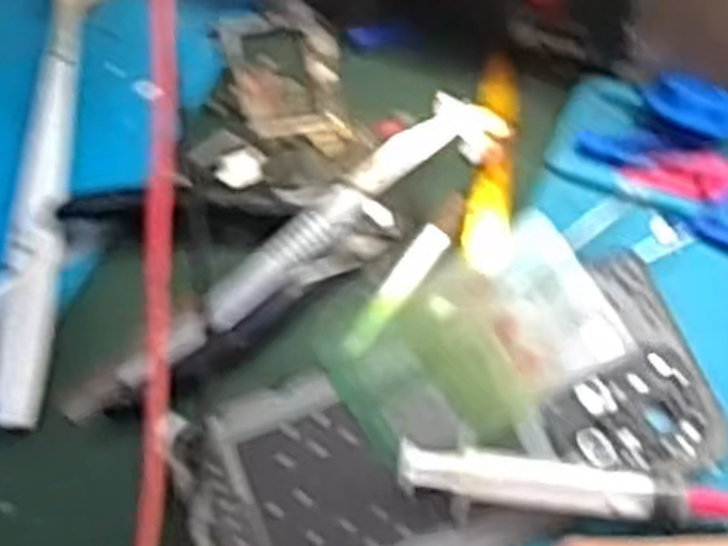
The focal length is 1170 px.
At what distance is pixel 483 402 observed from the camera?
35.1 centimetres

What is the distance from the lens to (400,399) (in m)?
0.352

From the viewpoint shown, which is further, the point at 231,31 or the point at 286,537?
the point at 231,31

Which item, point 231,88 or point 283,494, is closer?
point 283,494

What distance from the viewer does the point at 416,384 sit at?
0.353m

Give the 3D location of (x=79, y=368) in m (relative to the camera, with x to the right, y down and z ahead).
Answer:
(-0.090, 0.030, 0.373)

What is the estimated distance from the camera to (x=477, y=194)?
0.394m

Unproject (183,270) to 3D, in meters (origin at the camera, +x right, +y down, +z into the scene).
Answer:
(-0.052, -0.001, 0.336)

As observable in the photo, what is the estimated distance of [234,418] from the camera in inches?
13.91

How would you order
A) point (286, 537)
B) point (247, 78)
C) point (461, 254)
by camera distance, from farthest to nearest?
point (247, 78)
point (461, 254)
point (286, 537)

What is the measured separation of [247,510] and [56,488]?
0.062 meters

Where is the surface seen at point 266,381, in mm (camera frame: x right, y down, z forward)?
(-30, 33, 359)

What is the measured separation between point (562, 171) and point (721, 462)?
110 mm

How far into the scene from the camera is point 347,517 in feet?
1.122

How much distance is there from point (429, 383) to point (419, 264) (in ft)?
0.146

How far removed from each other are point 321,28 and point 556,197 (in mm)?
109

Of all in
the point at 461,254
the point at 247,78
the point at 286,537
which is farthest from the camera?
the point at 247,78

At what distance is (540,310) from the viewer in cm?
36.2

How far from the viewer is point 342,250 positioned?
1.261 ft

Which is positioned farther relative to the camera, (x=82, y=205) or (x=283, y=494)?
(x=82, y=205)

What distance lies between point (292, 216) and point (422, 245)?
44 millimetres

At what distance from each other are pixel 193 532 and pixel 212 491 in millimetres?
13

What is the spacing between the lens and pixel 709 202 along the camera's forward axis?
381 millimetres
